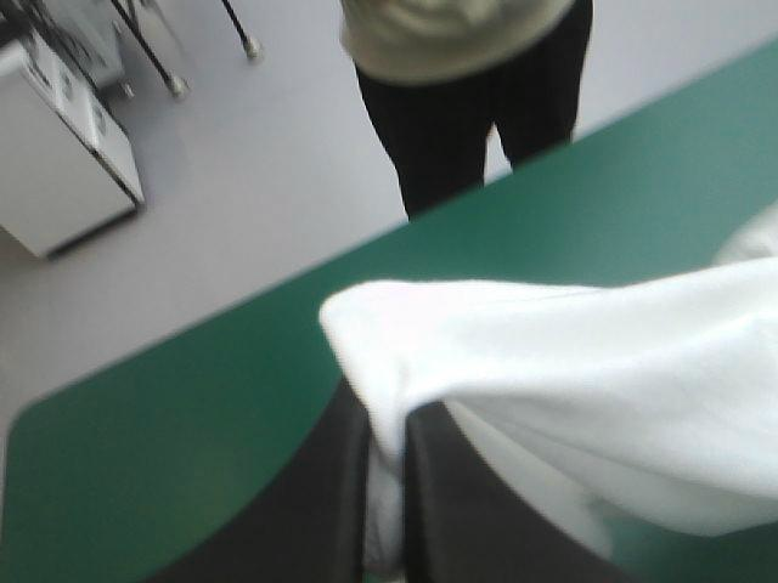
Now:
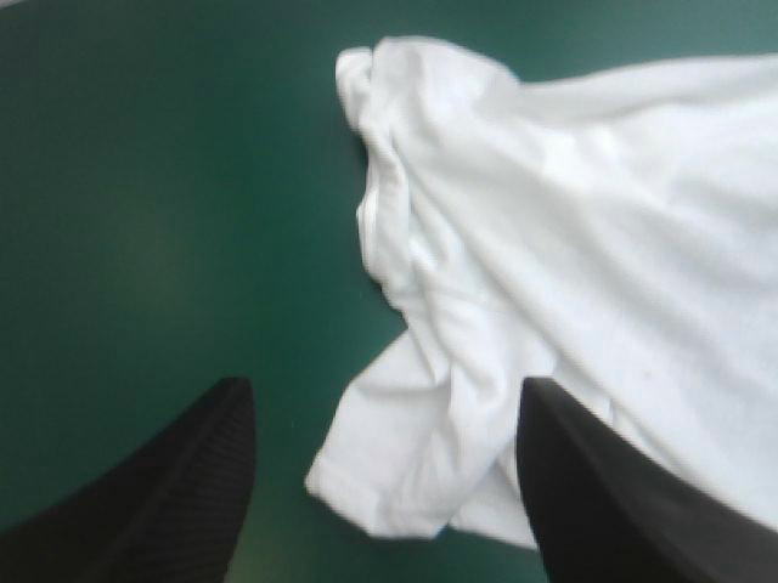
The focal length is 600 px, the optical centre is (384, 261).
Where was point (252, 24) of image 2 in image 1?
[319, 342]
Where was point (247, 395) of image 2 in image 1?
on the gripper
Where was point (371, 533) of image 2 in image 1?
out of view
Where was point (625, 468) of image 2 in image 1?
on the gripper
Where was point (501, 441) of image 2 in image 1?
out of view
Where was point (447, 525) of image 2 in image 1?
out of view
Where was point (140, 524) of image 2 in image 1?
on the gripper
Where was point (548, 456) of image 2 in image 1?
on the gripper
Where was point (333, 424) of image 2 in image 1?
out of view
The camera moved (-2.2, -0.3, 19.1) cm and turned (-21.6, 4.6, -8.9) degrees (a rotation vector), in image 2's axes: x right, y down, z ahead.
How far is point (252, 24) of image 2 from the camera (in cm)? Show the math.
In image 1: (319, 342)
Lens distortion: small
With the camera's turn undone = (319, 342) rotated by (21.6, -4.6, 8.9) degrees = (273, 97)
Parallax in y = 97 - 24 = 73 px
Pixels from centre = 97 - 261 = -164 px
Depth = (focal length * move down - pixels from centre * move ahead) / parallax = (600 * (-0.3) - (-164) * 19.1) / 73 = (-180 - (-3132.4)) / 73 = 2952.4 / 73 = 40.4 cm
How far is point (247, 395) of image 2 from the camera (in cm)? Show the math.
In image 1: it moves with the camera, so can't triangulate
Estimated depth: about 11.2 cm
